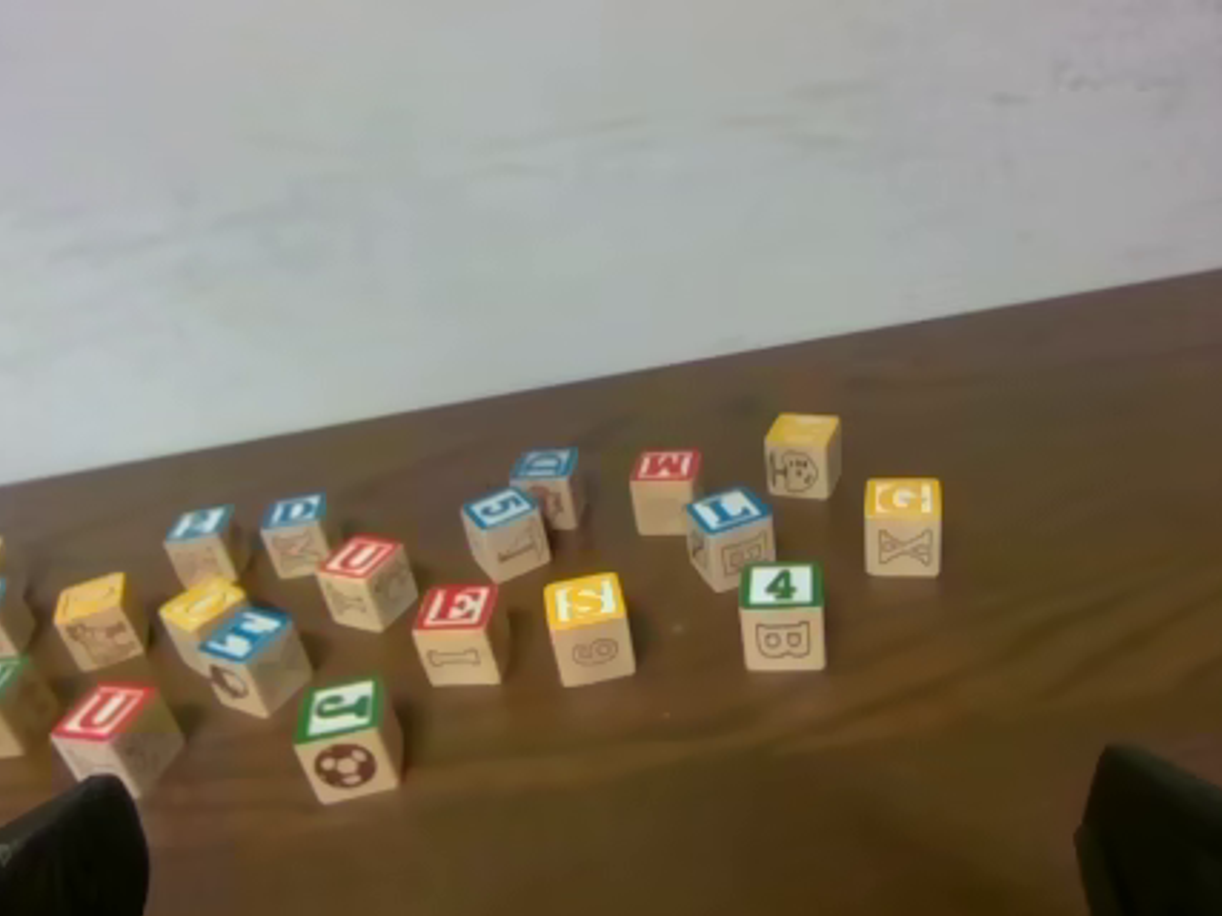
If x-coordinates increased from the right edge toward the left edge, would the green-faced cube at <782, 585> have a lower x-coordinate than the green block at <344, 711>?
Yes
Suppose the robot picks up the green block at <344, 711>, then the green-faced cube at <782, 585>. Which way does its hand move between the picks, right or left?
Right
